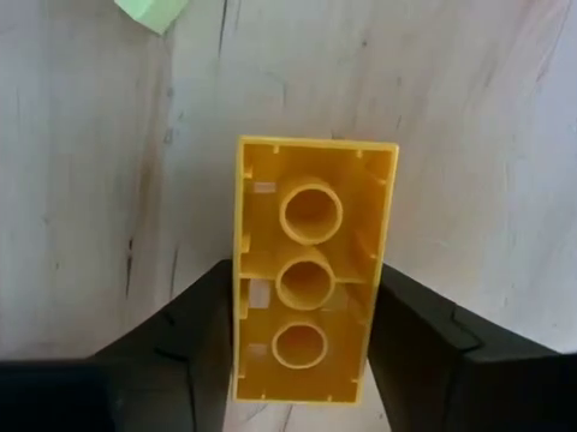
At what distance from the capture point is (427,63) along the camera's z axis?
90 millimetres

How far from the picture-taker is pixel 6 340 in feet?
0.354

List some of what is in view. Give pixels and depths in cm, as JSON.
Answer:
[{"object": "small yellow hollow plastic brick", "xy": [313, 267], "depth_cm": 9.1}]

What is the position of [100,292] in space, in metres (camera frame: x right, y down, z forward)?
(-0.052, 0.021, 0.104)

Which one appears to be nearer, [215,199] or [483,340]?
[483,340]

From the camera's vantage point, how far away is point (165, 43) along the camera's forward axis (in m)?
0.086

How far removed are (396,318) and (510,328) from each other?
5.4cm

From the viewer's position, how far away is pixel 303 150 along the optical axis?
0.277ft

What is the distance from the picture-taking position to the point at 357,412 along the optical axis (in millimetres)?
122

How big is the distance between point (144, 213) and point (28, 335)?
5.3cm

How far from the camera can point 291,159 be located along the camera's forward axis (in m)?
0.086

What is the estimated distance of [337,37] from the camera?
8.7 cm

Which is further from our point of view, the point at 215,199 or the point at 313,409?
the point at 313,409

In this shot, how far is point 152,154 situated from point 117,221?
0.067 ft

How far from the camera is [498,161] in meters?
0.098

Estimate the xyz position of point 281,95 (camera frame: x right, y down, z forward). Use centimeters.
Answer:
(-0.2, -2.8, 9.0)

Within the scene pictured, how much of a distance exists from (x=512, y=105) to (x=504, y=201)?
2.3 centimetres

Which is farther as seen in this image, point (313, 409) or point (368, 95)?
point (313, 409)
